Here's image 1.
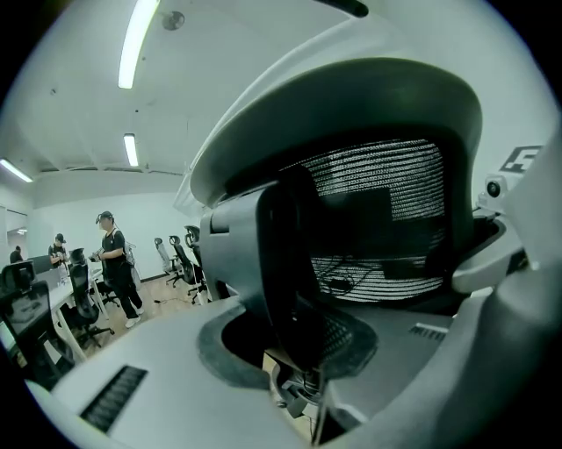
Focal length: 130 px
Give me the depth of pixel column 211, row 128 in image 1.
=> 2.16 metres.
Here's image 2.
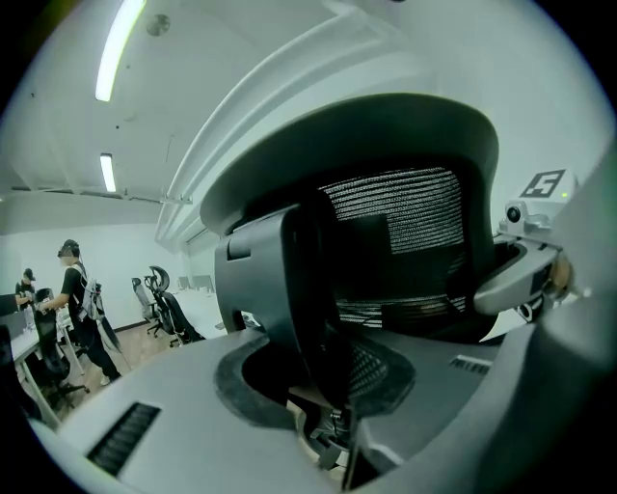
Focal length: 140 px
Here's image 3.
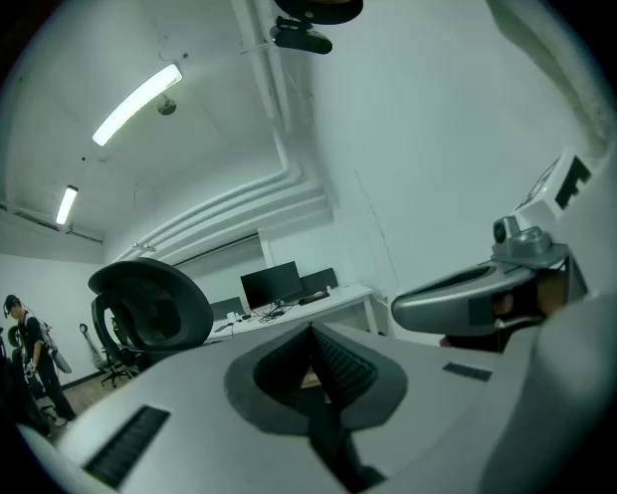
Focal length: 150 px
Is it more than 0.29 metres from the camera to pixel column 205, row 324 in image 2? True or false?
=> True.
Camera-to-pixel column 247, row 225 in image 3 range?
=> 1.82 metres.
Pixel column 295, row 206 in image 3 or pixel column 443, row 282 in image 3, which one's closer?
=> Pixel column 443, row 282 in image 3.
